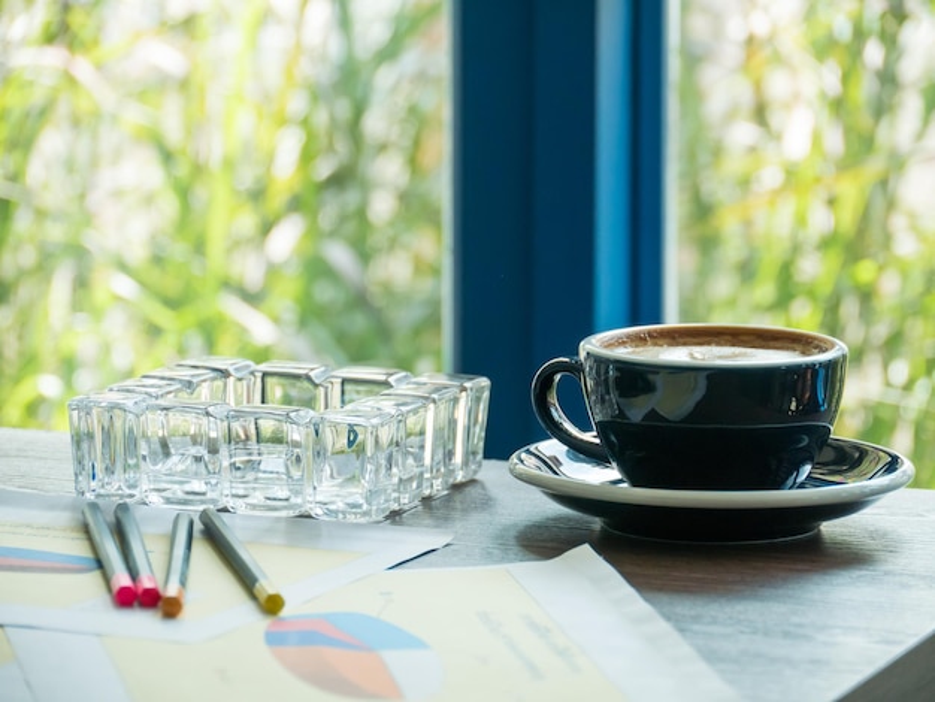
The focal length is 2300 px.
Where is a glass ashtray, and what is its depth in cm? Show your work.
Pixel: (278, 438)
Endpoints: (72, 441), (484, 432)
Size in pixels = √((484 - 72)² + (441 - 432)²) = 412 px
True size ≈ 16.4 cm
Distance from the camera = focal length · true size / size in pixels = 2300 · 16.4 / 412 = 91.6 cm
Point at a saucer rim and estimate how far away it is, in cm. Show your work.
Pixel: (714, 496)
Endpoints: (511, 472), (905, 484)
Size in pixels = √((905 - 511)² + (484 - 472)²) = 394 px
True size ≈ 14.4 cm
Distance from the camera = focal length · true size / size in pixels = 2300 · 14.4 / 394 = 84.1 cm
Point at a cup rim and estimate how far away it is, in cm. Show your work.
Pixel: (740, 329)
Endpoints: (581, 344), (847, 350)
Size in pixels = √((847 - 581)² + (350 - 344)²) = 266 px
True size ≈ 10.2 cm
Distance from the camera = focal length · true size / size in pixels = 2300 · 10.2 / 266 = 88.2 cm
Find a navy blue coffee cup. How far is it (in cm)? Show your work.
Pixel: (699, 402)
Endpoints: (532, 402), (840, 405)
Size in pixels = √((840 - 532)² + (405 - 402)²) = 308 px
True size ≈ 11.5 cm
Distance from the camera = focal length · true size / size in pixels = 2300 · 11.5 / 308 = 85.9 cm
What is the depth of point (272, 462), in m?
0.90
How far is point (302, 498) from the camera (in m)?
0.90
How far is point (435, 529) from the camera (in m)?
0.88
